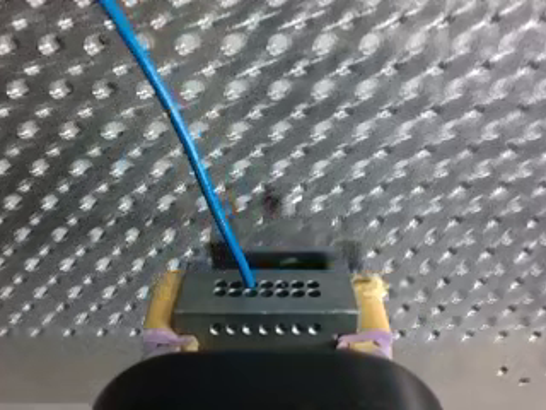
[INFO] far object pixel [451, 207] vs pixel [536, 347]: Pixel [536, 347]
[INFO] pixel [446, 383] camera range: 33.3 cm
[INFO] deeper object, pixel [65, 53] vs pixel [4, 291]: Pixel [4, 291]
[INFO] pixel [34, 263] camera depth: 28.6 cm
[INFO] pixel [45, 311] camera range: 30.0 cm
